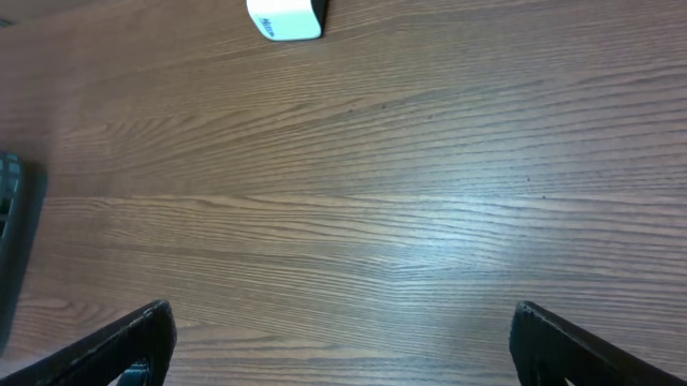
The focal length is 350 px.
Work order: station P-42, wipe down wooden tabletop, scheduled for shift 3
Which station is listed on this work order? The work order lists station P-42.
camera to the spot located at (286, 17) distance pls
Roughly is fine. 426 millimetres
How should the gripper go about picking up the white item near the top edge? Grip its sides gently.
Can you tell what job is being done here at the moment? No clear task is under way, as the gripper is just open over a mostly empty wooden surface.
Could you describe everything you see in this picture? A brown wood-grain surface fills most of the view, with a soft patch of light reflecting off it. A white object with a dark side and small blue marking is cut off at the top, and a dark object is partly visible at the left edge. Two black gripper fingers reach in from the bottom corners.
What's the z-distance of point (379, 247) from the camera? Roughly is fine. 377 millimetres
